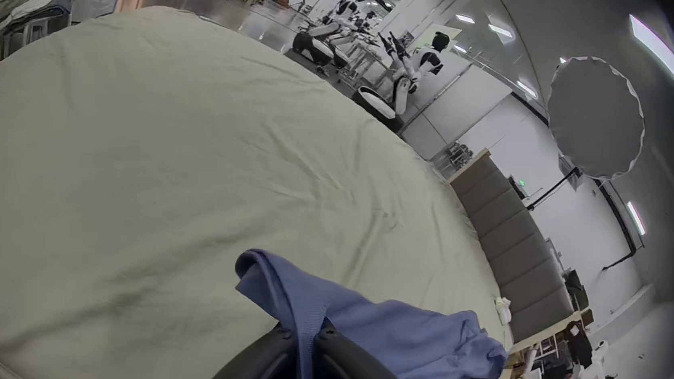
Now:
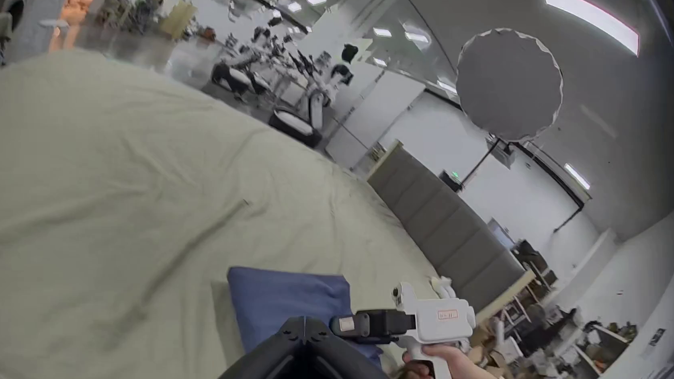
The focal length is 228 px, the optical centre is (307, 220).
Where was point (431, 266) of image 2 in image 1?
[497, 285]
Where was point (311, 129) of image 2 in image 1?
[394, 113]
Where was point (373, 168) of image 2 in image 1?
[457, 171]
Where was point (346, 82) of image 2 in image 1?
[434, 71]
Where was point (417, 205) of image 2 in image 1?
[495, 221]
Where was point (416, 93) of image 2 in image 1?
[503, 95]
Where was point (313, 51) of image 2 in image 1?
[398, 31]
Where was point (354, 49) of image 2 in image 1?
[445, 38]
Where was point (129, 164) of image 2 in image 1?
[282, 162]
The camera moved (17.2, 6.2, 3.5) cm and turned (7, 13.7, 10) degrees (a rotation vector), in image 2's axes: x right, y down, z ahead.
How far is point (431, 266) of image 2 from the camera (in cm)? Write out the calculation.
In image 1: (497, 285)
Lens distortion: too large to triangulate
Estimated depth ≈ 102.6 cm
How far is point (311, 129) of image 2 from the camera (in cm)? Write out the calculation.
In image 1: (394, 113)
Lens distortion: too large to triangulate
Estimated depth ≈ 279.7 cm
